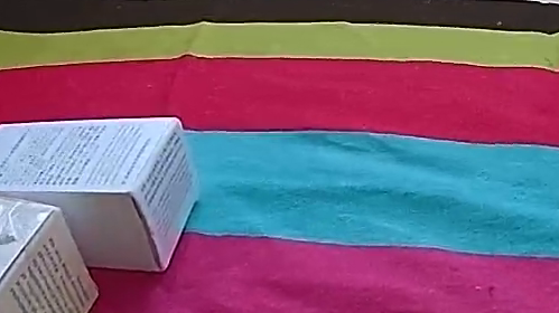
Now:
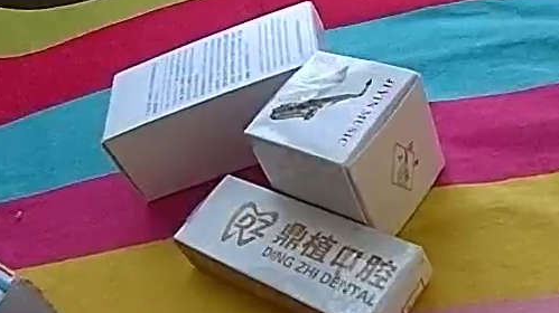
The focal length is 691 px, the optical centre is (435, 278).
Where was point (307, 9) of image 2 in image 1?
[171, 111]
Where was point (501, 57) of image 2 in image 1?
[359, 204]
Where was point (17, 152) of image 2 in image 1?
out of view
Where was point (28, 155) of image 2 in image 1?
out of view
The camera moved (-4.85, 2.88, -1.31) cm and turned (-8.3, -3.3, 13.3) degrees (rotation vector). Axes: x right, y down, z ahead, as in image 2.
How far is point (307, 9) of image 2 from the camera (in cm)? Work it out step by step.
In image 1: (171, 111)
Lens distortion: too large to triangulate
Estimated depth ≈ 23.5 cm
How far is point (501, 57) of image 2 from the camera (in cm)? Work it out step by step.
In image 1: (359, 204)
Lens distortion: too large to triangulate
Estimated depth ≈ 25.6 cm
